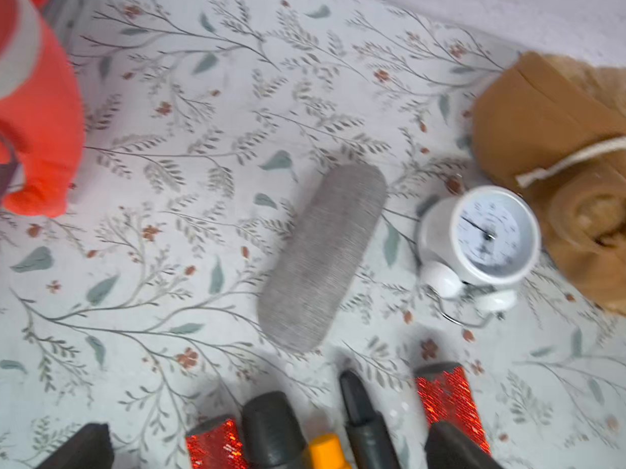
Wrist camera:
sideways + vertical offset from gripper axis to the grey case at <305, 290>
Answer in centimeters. 2.2 cm right / 5.9 cm down
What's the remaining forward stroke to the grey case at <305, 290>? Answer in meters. 0.161 m
